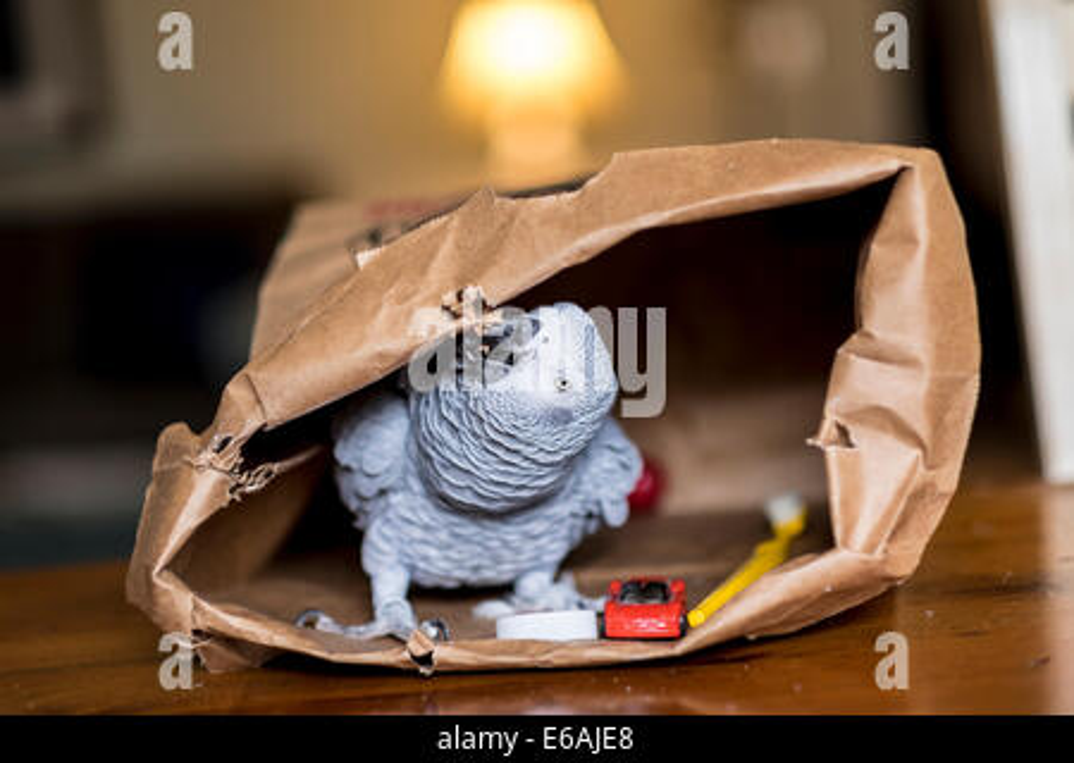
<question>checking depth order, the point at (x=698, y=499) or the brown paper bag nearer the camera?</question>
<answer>The brown paper bag</answer>
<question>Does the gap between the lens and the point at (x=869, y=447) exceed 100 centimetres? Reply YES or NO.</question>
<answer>NO</answer>
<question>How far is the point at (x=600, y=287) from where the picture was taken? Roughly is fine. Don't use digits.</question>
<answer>Ninety-six centimetres</answer>
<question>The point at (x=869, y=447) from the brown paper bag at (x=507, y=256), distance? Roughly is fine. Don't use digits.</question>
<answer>Seventeen centimetres</answer>
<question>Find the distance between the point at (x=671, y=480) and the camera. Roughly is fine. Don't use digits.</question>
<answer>One hundred one centimetres</answer>
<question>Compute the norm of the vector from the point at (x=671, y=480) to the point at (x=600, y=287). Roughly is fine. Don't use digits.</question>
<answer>Thirteen centimetres</answer>
